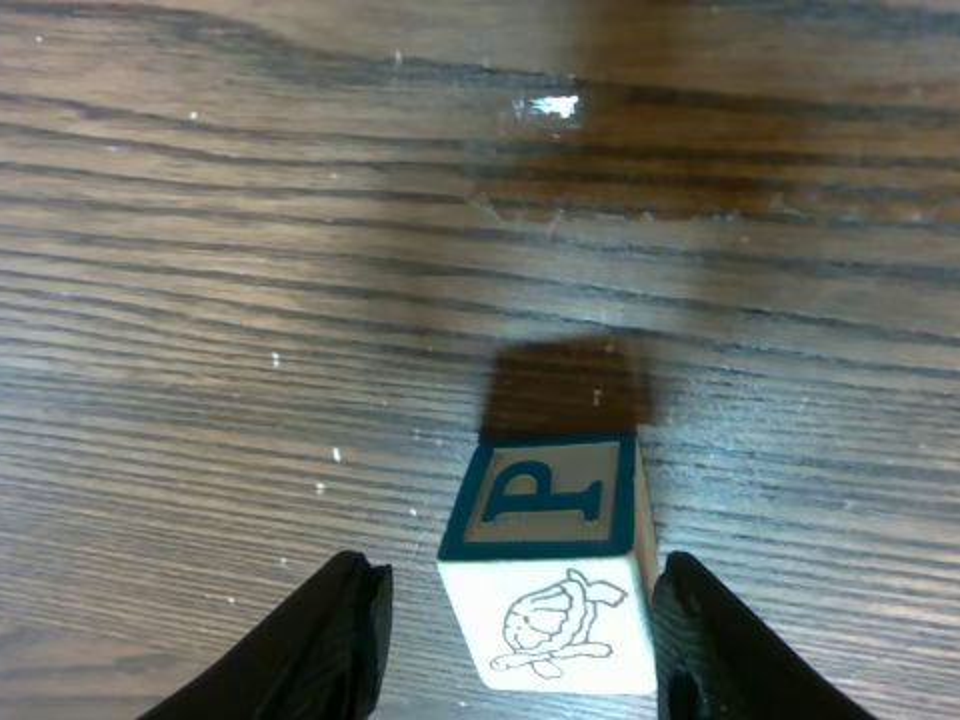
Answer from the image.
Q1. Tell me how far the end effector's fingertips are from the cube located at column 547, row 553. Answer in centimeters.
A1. 1.0 cm

